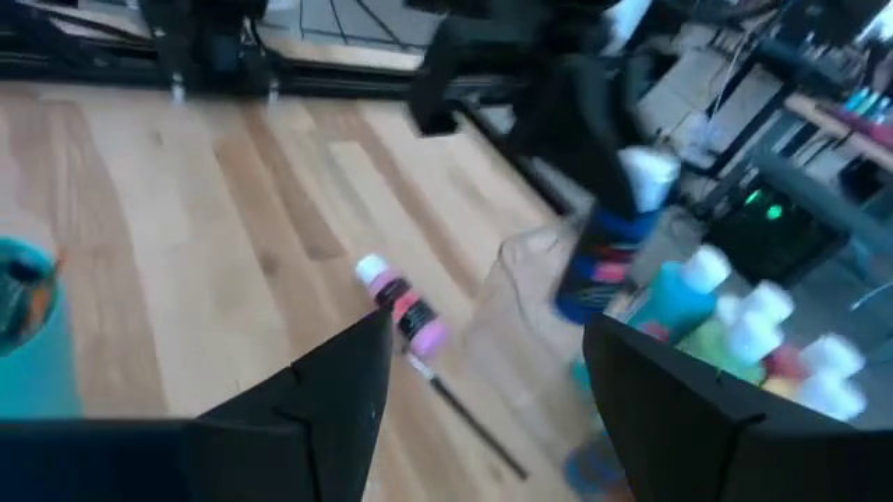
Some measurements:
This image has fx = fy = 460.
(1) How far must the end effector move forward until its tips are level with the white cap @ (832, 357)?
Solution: 15.8 cm ahead.
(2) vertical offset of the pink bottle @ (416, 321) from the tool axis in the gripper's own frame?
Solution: The gripper should go 12.7 cm down.
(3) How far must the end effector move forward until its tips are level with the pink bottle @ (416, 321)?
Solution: 23.2 cm ahead.
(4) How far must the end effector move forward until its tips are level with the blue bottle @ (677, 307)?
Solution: 20.3 cm ahead.
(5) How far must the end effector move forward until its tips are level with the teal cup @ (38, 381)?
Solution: 6.0 cm ahead.
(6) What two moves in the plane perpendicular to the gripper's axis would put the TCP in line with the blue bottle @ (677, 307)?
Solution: It's 16.0 cm right and 10.0 cm down.
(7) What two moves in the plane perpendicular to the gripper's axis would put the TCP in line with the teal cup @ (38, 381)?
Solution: It's 18.1 cm left and 6.0 cm down.
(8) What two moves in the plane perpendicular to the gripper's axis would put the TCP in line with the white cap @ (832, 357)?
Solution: Move 24.3 cm right and 11.3 cm down.
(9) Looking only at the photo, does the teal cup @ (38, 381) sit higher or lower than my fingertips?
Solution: In the photo, the teal cup @ (38, 381) appears lower than the fingertips.
